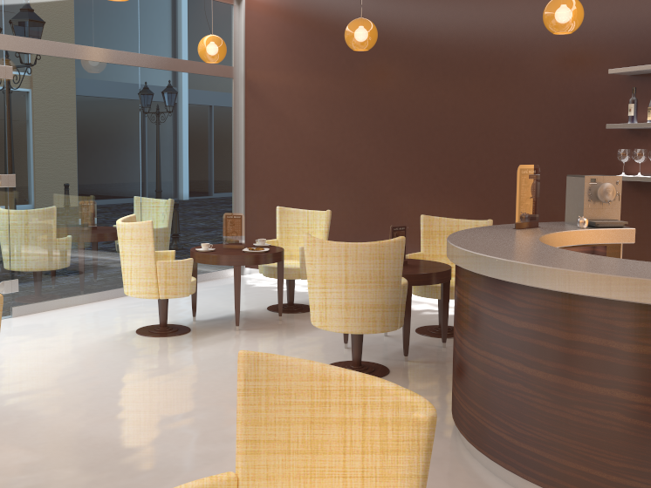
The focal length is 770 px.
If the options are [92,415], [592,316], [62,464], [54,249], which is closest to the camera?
[592,316]

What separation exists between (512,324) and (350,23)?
399cm

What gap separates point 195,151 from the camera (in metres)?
9.15

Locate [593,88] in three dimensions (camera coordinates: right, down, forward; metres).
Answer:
(2.34, -1.36, 6.79)

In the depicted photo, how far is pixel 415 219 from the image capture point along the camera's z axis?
8384 mm

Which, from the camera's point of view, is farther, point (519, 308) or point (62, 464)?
point (62, 464)

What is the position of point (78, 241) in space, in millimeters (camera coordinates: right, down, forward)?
(-2528, -22, 7836)

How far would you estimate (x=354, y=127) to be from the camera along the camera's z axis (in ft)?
28.8

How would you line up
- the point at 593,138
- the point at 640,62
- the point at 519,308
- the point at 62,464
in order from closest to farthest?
1. the point at 519,308
2. the point at 62,464
3. the point at 640,62
4. the point at 593,138

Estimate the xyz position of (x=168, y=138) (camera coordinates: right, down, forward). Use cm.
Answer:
(-179, -121, 877)

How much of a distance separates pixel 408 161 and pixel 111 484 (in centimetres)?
546

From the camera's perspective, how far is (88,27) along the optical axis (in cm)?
773

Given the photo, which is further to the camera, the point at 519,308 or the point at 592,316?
the point at 519,308

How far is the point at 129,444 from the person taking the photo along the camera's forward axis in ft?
13.7

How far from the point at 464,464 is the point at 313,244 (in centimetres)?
191

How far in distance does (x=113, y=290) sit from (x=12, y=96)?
2.30m

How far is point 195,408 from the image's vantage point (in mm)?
4796

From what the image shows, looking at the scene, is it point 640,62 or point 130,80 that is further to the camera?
point 130,80

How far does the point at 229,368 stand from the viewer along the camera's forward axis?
5.69m

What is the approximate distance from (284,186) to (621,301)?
657 cm

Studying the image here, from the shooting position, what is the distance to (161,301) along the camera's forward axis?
6749 millimetres

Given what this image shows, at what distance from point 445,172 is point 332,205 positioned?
60.7 inches

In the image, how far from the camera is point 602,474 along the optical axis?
331 cm
